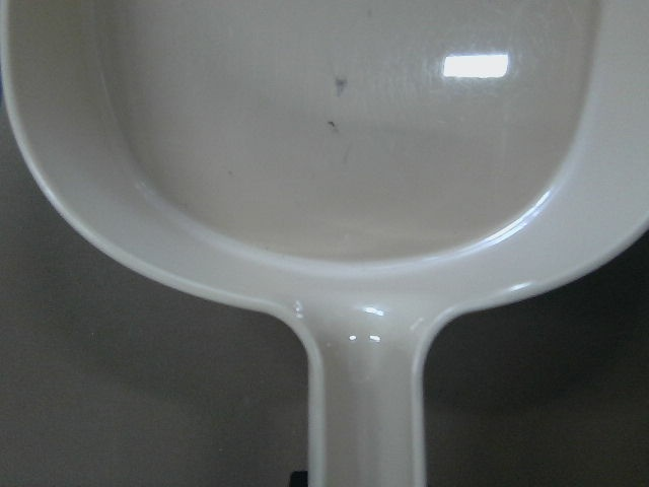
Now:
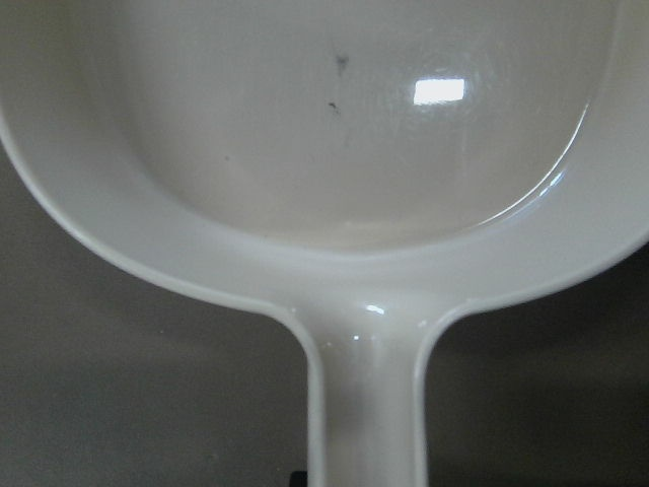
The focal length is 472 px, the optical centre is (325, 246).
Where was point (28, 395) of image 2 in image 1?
[65, 329]
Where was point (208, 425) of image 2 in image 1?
[239, 361]
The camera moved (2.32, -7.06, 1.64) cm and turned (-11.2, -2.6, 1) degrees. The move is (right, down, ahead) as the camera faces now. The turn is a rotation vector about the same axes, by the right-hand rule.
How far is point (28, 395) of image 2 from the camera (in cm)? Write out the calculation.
Match in image 1: (65, 329)
Lens distortion: small
Without the rotation = (65, 329) rotated by (11.2, 2.6, -1) degrees = (97, 239)
Parallax in y = 239 - 395 = -156 px
Pixels from centre = 239 - 246 = -7 px
Depth = (focal length * move down - pixels from centre * move ahead) / parallax = (472 * (-7.06) - (-7) * 1.64) / (-156) = (-3332.32 - (-11.48)) / (-156) = -3320.84 / (-156) = 21.3 cm
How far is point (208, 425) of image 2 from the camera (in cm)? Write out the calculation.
Match in image 1: (239, 361)
Lens distortion: small
Without the rotation = (239, 361) rotated by (11.2, 2.6, -1) degrees = (264, 267)
Parallax in y = 267 - 425 = -158 px
Pixels from centre = 267 - 246 = 21 px
Depth = (focal length * move down - pixels from centre * move ahead) / parallax = (472 * (-7.06) - 21 * 1.64) / (-158) = (-3332.32 - 34.44) / (-158) = -3366.76 / (-158) = 21.3 cm
